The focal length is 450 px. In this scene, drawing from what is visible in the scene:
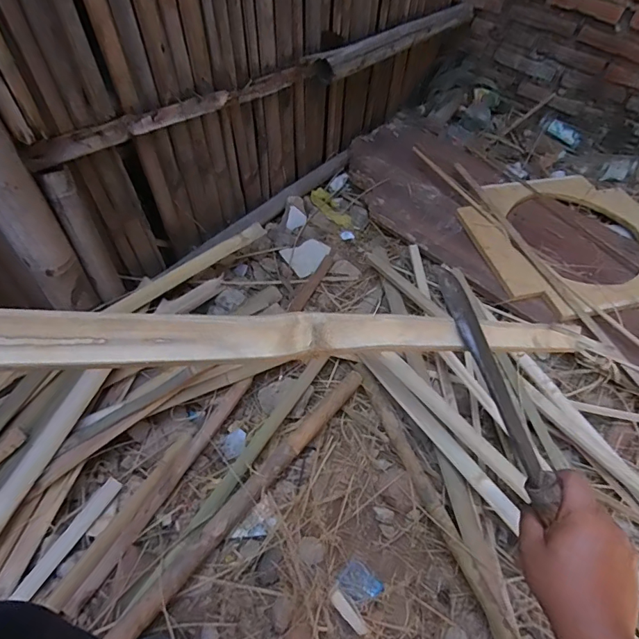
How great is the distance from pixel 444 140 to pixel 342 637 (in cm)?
131.3

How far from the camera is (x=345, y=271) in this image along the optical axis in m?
1.087

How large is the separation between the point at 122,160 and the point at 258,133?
1.142ft

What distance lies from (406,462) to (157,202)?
709 mm

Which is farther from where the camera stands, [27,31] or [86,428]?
[86,428]

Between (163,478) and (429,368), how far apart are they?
541mm

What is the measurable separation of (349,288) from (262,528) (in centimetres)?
54.7

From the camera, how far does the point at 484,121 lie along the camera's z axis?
1501 mm

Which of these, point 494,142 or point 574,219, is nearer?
point 574,219

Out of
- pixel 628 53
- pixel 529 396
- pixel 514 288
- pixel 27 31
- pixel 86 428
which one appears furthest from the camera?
pixel 628 53

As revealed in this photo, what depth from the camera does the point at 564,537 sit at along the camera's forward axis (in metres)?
0.376

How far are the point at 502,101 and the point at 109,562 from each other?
1.697 metres

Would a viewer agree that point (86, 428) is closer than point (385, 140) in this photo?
Yes

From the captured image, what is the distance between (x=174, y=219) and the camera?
3.258 ft

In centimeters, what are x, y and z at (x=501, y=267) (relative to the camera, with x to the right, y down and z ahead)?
(42.6, -12.1, 105.9)

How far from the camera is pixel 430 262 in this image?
1.121m

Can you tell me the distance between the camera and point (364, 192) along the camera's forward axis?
1.254 m

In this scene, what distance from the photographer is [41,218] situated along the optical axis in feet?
2.326

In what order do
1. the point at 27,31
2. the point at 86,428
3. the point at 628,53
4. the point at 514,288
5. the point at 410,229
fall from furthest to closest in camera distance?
the point at 628,53 → the point at 410,229 → the point at 514,288 → the point at 86,428 → the point at 27,31

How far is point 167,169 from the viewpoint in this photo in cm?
90.6

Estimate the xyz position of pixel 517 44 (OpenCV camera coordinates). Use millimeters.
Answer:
(634, -882, 1455)

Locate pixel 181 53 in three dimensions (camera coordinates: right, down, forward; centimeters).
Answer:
(-24.4, -46.9, 80.1)

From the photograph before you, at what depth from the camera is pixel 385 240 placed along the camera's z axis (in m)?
1.179
